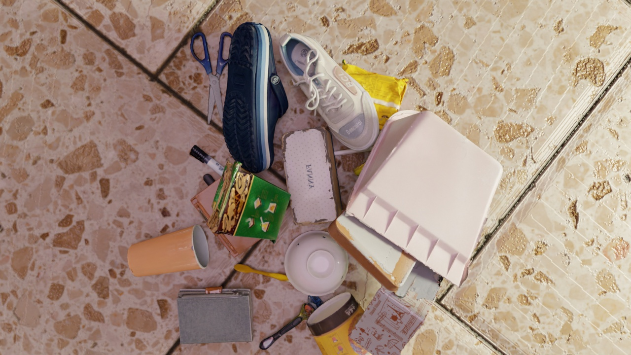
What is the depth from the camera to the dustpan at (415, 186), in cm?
74.7
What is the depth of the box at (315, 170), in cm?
79.9
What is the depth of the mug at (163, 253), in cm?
79.3
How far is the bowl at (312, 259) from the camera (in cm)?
79.4
